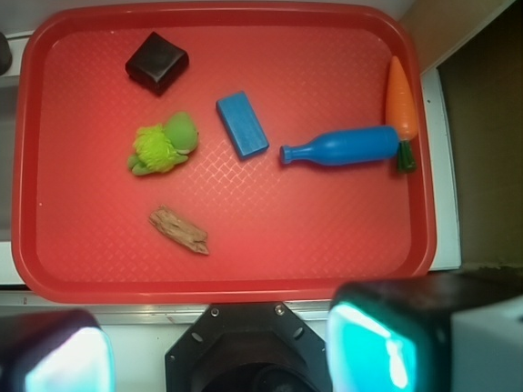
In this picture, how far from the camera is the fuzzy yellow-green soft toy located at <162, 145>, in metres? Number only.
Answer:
0.258
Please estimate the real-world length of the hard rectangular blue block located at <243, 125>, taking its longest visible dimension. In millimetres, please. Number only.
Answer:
61
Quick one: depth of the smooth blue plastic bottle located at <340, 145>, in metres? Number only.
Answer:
0.270
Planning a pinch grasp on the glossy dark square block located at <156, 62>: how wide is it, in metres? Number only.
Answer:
0.045
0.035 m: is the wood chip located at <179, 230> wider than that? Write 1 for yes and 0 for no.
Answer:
0
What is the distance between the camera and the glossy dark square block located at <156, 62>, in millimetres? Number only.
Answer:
275
